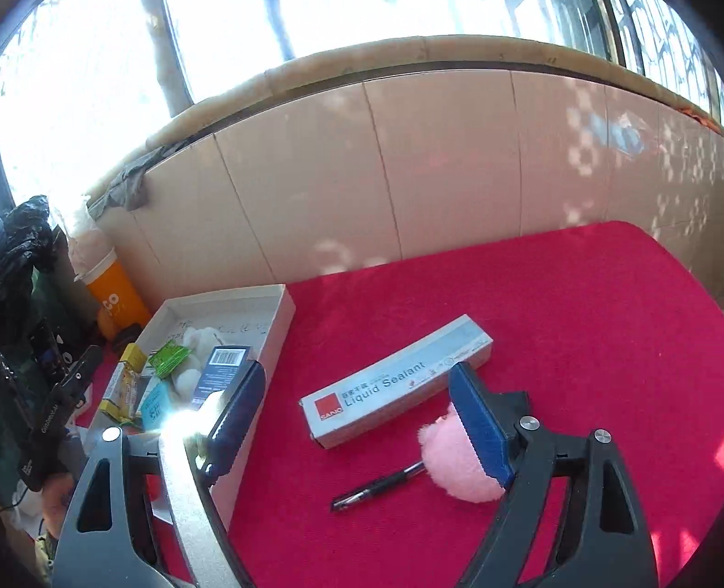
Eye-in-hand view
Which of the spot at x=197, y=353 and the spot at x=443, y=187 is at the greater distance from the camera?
spot at x=443, y=187
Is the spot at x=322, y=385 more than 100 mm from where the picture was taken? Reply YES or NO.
YES.
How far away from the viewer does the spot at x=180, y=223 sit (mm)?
359
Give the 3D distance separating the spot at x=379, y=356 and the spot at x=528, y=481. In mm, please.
239
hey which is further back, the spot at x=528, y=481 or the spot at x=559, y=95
spot at x=559, y=95
